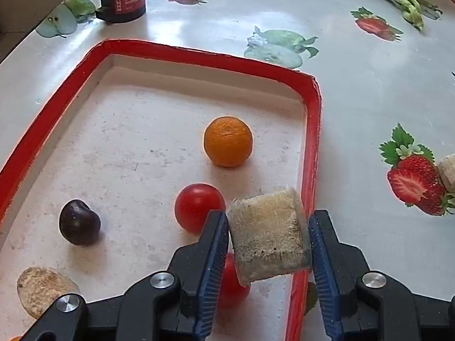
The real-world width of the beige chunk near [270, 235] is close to 2.6 cm.
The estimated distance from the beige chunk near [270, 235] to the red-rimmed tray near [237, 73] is 19.7 cm.
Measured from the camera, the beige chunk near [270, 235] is 10.4 cm away.
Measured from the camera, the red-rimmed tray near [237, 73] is 27.8 cm away.
